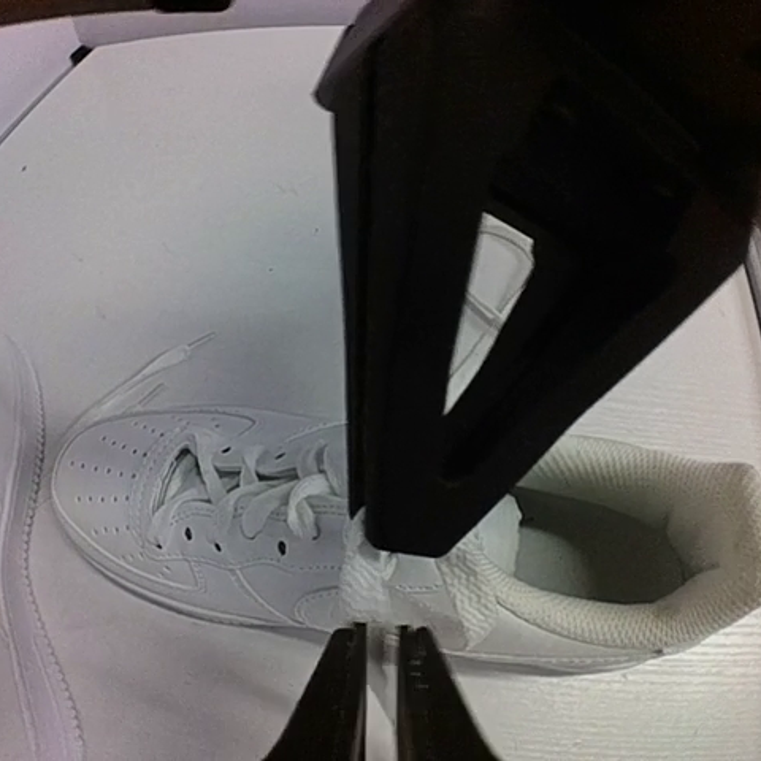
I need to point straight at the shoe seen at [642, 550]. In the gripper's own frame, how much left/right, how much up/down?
right by 4.3 inches / down by 2.9 inches

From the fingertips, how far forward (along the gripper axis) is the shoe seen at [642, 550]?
3.7 inches

